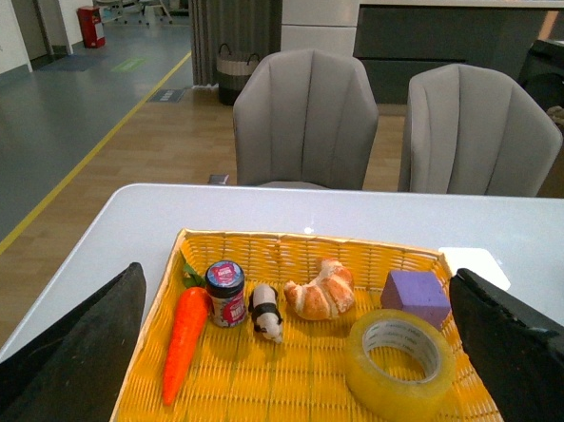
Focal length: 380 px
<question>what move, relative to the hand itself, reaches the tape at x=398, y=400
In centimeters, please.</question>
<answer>Right by 12.8 cm, then down by 28.8 cm, then forward by 14.4 cm.</answer>
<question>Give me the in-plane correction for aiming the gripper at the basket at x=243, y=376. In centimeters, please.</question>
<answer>Left by 2.6 cm, then down by 32.4 cm.</answer>
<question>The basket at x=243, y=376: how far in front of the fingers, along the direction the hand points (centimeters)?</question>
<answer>About 19.6 cm.</answer>
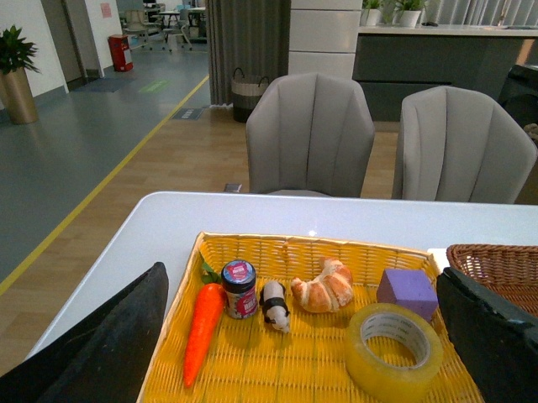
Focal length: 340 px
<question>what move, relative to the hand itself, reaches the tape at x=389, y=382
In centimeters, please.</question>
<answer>Right by 12.6 cm, then down by 28.6 cm, then forward by 14.5 cm.</answer>
